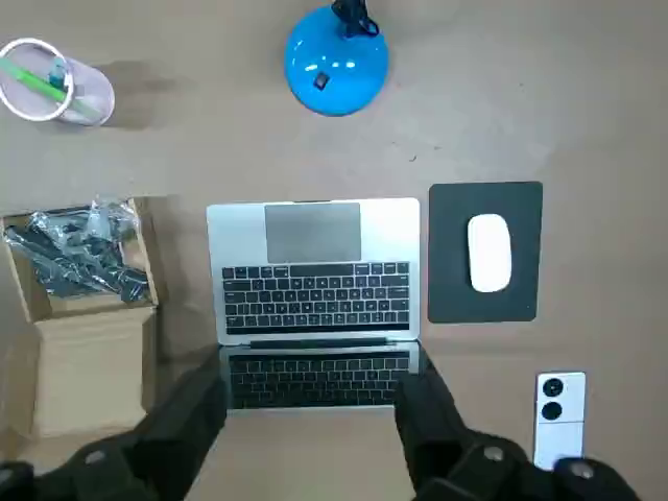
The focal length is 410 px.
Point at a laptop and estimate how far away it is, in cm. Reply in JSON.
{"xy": [316, 279], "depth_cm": 59.9}
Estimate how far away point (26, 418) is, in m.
0.545
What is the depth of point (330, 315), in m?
0.609
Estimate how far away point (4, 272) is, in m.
0.603
